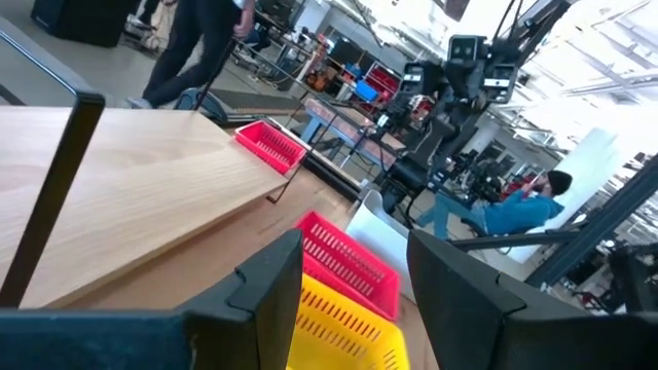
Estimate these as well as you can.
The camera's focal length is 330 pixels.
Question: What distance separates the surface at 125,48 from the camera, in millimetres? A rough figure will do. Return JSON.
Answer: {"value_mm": 3349}

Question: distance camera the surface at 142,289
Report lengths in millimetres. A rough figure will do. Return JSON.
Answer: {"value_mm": 271}

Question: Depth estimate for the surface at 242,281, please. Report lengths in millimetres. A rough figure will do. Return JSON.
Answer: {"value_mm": 69}

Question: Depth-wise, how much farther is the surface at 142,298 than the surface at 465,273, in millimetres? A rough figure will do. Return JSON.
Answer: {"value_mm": 191}

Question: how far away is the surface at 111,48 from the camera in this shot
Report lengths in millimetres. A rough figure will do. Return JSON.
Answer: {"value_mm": 3112}

